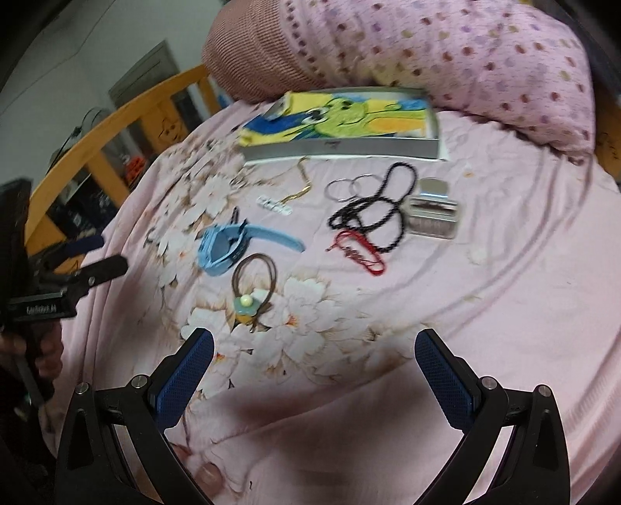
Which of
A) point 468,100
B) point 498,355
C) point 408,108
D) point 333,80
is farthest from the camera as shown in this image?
point 333,80

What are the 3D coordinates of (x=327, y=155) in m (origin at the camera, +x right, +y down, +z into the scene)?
(0.025, -0.172, 0.360)

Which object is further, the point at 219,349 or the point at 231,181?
the point at 231,181

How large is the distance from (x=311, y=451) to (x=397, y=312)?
13.3 cm

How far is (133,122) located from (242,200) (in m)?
0.43

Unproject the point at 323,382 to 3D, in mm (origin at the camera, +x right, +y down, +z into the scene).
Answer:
(7, 85, 153)

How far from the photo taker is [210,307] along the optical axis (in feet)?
0.74

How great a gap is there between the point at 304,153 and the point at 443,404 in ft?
1.26

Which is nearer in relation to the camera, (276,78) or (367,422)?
(367,422)

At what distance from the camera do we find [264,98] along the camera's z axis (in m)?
0.59

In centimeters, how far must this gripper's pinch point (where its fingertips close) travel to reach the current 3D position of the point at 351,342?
7.1

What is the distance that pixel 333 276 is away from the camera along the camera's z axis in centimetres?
22.6

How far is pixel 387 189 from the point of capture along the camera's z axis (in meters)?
0.28

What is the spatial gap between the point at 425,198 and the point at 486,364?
6.77 inches

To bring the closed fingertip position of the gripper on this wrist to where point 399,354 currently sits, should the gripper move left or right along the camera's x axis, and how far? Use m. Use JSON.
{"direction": "right", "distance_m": 0.062}

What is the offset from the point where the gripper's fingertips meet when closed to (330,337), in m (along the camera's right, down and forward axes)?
(0.013, 0.027, 0.063)

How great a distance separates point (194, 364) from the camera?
0.08 meters

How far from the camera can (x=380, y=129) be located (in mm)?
371

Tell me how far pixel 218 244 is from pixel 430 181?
0.794 ft

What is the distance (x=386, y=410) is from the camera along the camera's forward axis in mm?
142

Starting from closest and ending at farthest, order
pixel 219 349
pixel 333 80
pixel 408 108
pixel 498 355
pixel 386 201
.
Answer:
pixel 498 355 < pixel 219 349 < pixel 386 201 < pixel 408 108 < pixel 333 80

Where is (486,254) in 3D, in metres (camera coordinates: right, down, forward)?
(0.177, -0.008, 0.195)

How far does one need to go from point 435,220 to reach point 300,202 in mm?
167

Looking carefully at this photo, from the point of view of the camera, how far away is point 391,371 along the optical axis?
15.4 centimetres

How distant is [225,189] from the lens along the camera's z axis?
1.198ft

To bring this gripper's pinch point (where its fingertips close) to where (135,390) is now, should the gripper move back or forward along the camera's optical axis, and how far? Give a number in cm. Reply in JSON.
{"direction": "back", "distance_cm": 7.3}

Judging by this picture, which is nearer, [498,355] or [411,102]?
[498,355]
